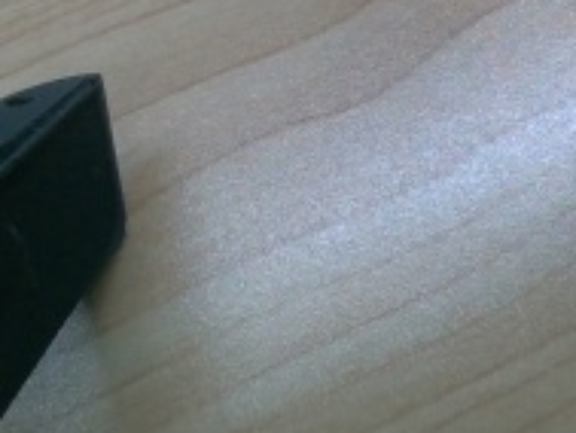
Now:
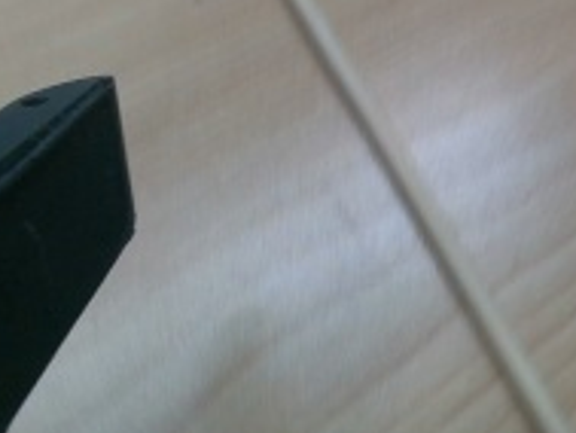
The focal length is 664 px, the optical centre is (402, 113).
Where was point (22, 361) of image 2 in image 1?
on the gripper
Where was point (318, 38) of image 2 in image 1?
out of view
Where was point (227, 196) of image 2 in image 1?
out of view
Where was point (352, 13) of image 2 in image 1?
out of view
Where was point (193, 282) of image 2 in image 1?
out of view
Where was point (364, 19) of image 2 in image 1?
out of view
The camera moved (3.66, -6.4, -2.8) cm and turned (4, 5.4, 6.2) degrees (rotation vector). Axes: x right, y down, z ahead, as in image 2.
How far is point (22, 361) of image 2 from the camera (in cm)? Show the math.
Match in image 1: it moves with the camera, so can't triangulate
Estimated depth ≈ 6.8 cm
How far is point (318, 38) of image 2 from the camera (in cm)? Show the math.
Match in image 1: out of view, so can't triangulate
Estimated depth ≈ 18.0 cm
